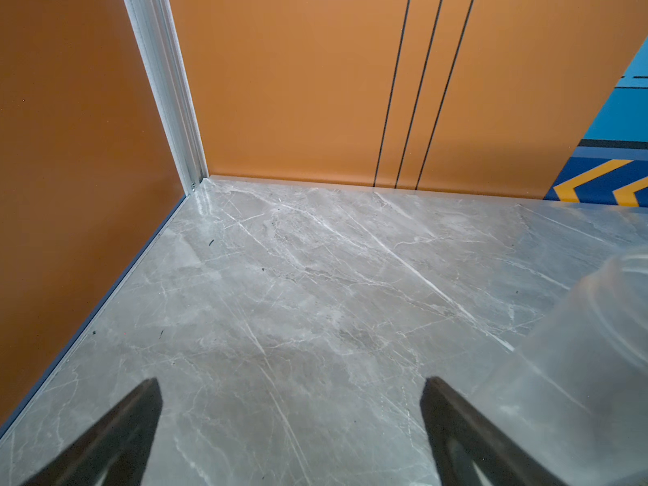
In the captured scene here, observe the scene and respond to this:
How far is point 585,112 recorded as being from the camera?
16.44 inches

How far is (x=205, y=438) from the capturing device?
20.4 cm

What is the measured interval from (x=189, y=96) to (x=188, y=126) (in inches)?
1.79

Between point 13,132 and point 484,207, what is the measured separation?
568 millimetres

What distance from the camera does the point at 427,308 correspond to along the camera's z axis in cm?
30.5

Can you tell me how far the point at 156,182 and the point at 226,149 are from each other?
0.452 ft

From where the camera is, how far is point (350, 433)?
0.711 feet

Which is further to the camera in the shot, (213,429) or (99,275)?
(99,275)

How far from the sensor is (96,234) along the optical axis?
0.303m

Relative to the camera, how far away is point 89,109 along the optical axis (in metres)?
0.280

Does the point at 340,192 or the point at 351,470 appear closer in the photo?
the point at 351,470

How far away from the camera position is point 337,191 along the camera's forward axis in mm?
457

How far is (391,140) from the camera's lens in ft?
1.497

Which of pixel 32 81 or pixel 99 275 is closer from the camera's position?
pixel 32 81

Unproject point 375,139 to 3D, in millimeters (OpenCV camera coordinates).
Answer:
(81, -161, 457)

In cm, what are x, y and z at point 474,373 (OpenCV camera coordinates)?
(13.1, 10.8, 25.9)

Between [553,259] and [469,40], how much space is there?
11.00 inches
